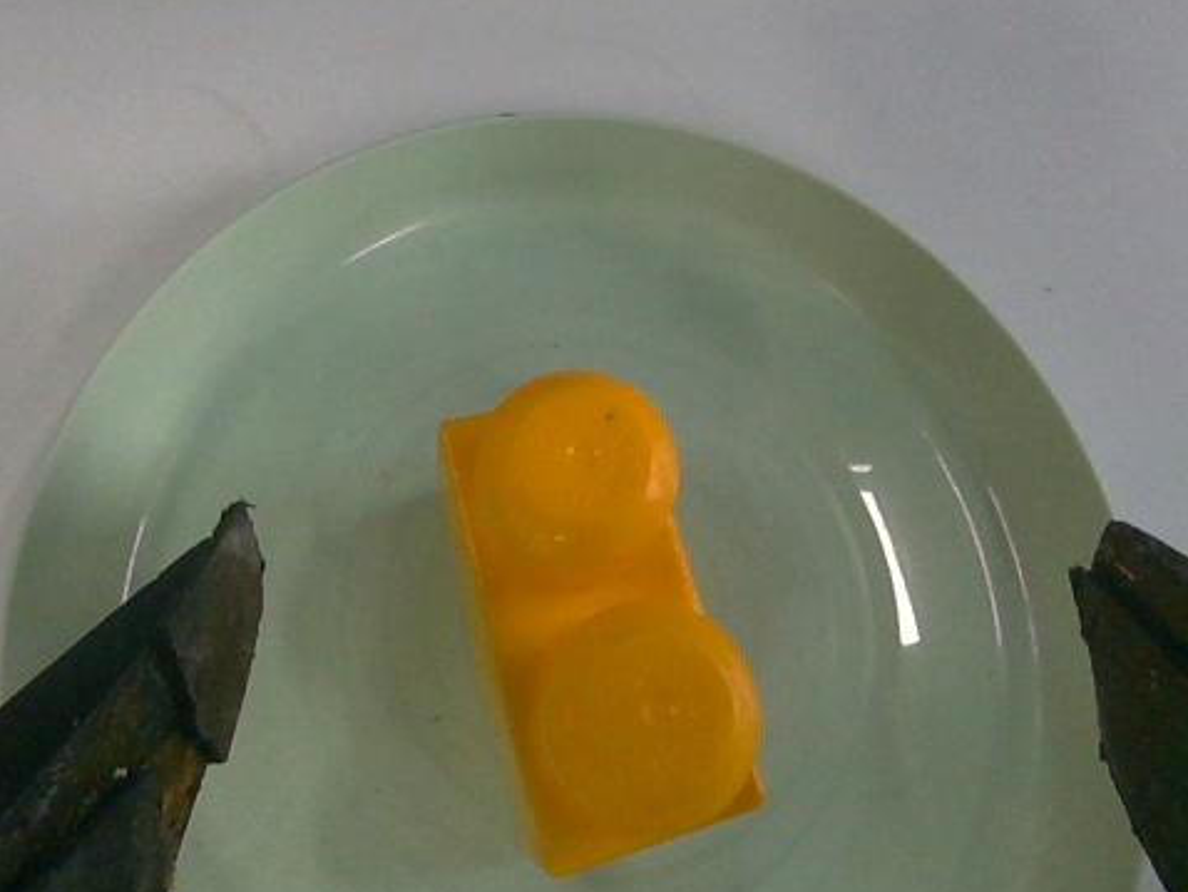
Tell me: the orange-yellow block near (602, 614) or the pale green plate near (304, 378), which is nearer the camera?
The orange-yellow block
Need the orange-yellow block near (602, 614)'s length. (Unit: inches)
2.2 in
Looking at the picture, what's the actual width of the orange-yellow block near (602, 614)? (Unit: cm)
2.8 cm
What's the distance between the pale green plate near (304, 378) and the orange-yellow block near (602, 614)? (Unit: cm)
8.3 cm
